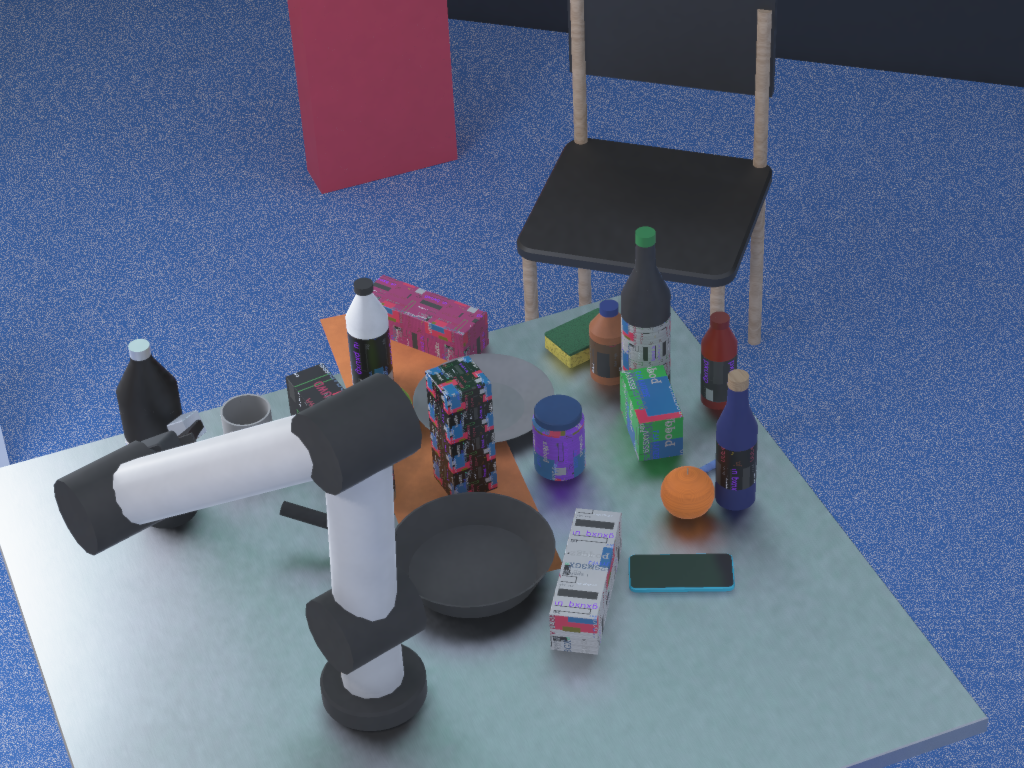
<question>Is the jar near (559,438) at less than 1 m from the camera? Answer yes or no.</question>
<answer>No</answer>
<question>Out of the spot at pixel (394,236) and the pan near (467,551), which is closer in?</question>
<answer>The pan near (467,551)</answer>
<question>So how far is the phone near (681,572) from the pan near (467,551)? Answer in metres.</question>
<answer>0.3 m</answer>
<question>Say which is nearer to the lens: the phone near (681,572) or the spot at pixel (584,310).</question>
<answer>The phone near (681,572)</answer>
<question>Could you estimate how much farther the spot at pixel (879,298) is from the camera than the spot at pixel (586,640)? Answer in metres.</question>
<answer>1.9 m</answer>
